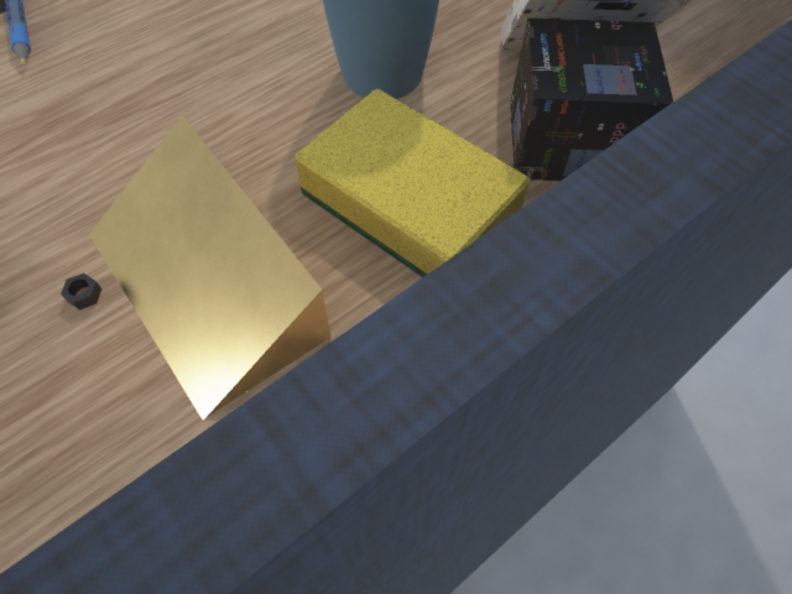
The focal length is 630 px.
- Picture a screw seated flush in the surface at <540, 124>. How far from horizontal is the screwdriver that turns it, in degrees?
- 0 deg
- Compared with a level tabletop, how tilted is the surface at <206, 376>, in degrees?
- 33 deg
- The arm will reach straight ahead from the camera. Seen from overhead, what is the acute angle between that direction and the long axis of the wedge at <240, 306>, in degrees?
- 37 deg
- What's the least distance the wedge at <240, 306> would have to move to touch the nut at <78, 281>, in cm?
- 0.9 cm
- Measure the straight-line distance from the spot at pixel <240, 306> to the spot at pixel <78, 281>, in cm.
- 10.0 cm
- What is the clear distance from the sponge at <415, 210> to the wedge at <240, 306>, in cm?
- 3.9 cm
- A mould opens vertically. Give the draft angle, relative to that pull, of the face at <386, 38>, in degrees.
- 6 deg
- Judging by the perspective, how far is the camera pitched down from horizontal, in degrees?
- 60 deg
